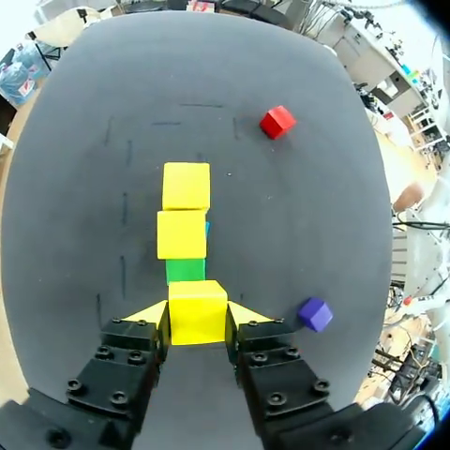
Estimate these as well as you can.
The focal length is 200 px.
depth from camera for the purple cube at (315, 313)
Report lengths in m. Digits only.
0.186
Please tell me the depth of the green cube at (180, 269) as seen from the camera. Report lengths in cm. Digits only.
14.8
